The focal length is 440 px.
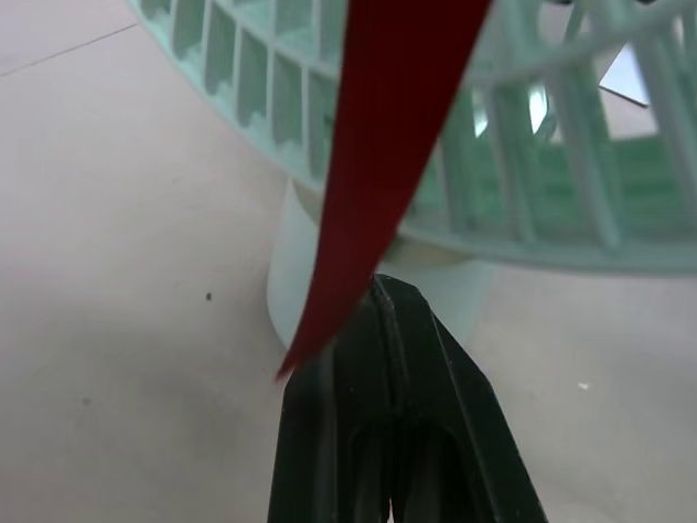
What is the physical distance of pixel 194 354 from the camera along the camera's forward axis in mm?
146

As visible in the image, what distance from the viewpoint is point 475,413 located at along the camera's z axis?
0.060m

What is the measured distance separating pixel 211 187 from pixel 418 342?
0.510ft

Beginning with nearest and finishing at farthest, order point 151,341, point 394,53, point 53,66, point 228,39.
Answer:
point 394,53
point 228,39
point 151,341
point 53,66

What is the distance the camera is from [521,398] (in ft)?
0.503

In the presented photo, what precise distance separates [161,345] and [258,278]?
0.043 meters

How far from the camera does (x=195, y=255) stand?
171 millimetres

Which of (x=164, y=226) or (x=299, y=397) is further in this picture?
(x=164, y=226)

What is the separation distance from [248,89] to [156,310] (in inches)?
4.11

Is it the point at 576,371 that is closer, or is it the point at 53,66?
the point at 576,371

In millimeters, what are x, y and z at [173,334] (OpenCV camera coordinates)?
(-60, 25, 149)

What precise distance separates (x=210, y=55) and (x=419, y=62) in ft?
0.150

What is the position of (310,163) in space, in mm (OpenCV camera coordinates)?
(-6, -16, 72)

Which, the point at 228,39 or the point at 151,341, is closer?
the point at 228,39

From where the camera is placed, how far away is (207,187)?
19.6cm

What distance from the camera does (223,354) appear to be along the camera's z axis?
0.147 meters

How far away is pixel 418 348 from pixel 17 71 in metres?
0.274

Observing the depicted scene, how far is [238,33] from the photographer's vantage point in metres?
0.072

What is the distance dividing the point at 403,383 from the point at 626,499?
12.5 centimetres

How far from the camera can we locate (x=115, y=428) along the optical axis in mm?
126

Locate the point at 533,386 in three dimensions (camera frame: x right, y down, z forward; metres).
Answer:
(0.067, 0.046, 0.157)

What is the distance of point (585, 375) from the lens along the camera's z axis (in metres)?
0.163

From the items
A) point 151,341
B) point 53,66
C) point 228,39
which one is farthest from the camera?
point 53,66
